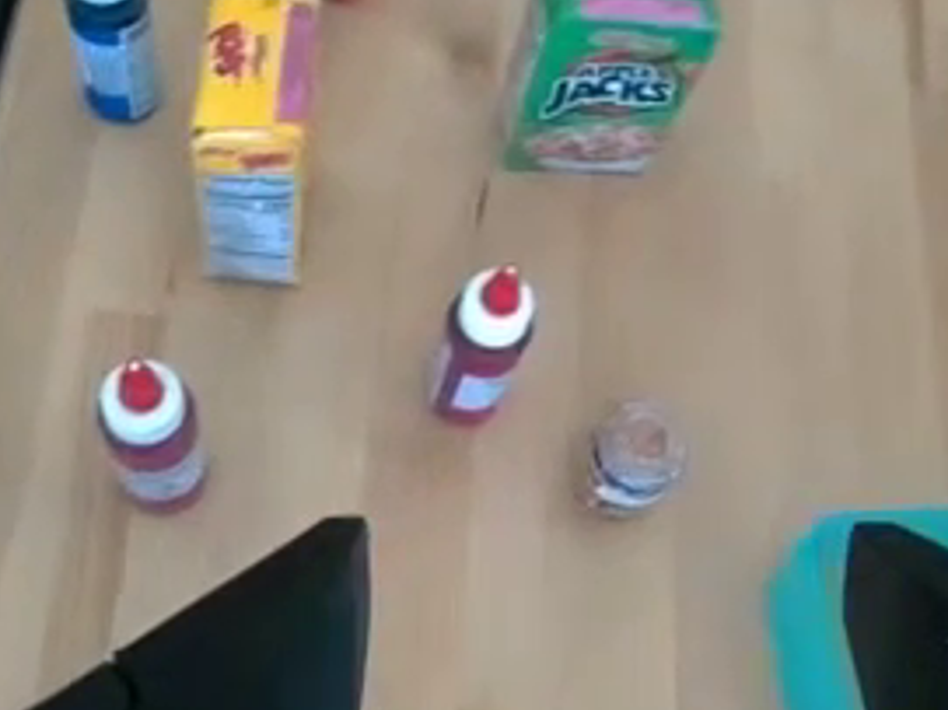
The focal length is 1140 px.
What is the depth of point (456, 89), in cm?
58.4
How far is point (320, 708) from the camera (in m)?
0.087
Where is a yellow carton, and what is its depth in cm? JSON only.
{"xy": [257, 64], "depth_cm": 41.8}
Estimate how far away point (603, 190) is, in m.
0.578
